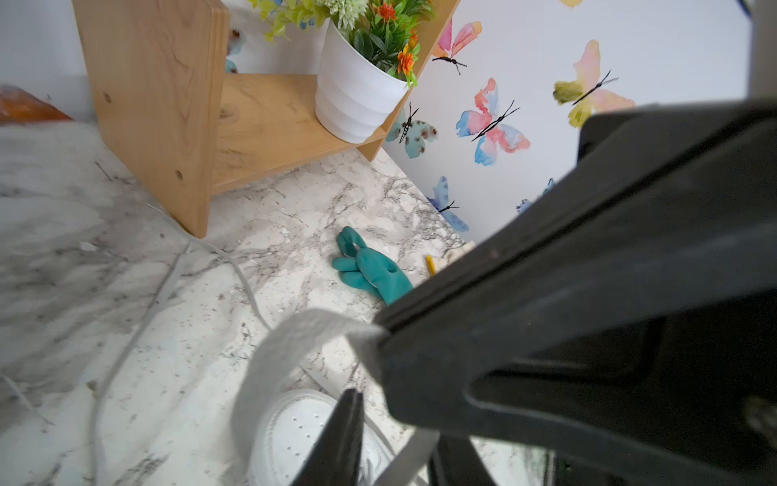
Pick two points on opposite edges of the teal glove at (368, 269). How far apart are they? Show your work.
Real size ≈ 5.7 cm
Edge pixels: (354, 287), (381, 253)
Size in the image = √((381 − 354)² + (287 − 253)²) = 43 px
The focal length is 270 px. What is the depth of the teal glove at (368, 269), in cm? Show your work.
Distance = focal length × real size ÷ size in the image = 270 × 5.7 ÷ 43 = 35.8 cm
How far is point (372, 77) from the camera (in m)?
0.34
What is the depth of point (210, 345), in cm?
25.7
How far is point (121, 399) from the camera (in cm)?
20.7
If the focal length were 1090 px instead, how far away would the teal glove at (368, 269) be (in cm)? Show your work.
Distance = focal length × real size ÷ size in the image = 1090 × 5.7 ÷ 43 = 144.5 cm
